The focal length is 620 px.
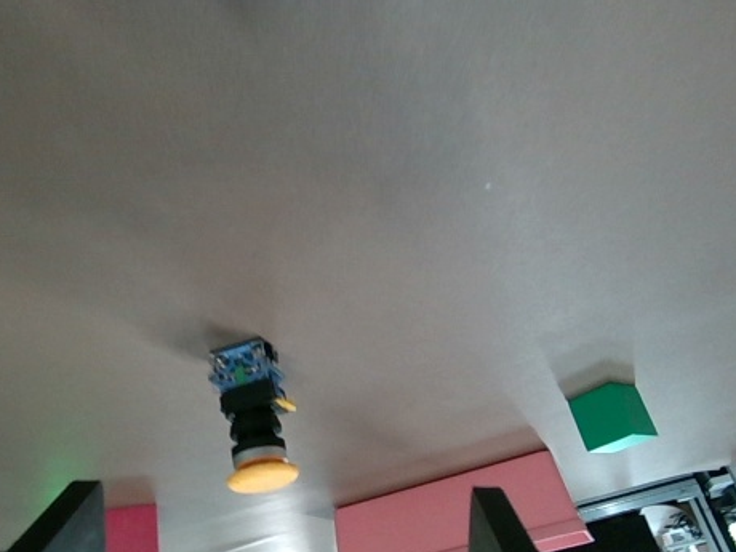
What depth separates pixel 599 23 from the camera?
201 mm

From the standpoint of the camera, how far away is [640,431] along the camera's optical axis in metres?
0.569

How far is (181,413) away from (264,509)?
384mm

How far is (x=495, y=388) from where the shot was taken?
1.714 feet

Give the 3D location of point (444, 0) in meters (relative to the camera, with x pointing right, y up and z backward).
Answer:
(0.022, 0.079, -0.181)

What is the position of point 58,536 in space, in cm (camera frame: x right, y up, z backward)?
(-6.2, -5.2, -11.9)

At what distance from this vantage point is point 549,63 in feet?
0.694

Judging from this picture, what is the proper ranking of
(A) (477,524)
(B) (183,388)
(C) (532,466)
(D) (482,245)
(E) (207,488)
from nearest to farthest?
(A) (477,524)
(D) (482,245)
(B) (183,388)
(E) (207,488)
(C) (532,466)

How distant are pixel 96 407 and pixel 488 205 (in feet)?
0.882

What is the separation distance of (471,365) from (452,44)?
0.304 metres

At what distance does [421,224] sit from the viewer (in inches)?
11.03

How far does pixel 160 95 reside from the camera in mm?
185

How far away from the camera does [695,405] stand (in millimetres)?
751

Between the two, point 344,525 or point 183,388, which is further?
point 344,525

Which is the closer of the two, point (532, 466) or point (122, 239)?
point (122, 239)

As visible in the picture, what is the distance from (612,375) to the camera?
0.563 meters

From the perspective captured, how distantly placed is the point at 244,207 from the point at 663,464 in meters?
1.098

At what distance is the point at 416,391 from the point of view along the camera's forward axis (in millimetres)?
483

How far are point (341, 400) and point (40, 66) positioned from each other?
346 millimetres

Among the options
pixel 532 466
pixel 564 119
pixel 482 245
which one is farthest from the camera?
pixel 532 466

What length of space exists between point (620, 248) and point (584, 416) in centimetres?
29.5

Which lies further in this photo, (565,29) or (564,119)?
(564,119)

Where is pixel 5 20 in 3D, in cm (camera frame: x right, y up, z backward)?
(-9.3, 6.6, -15.3)
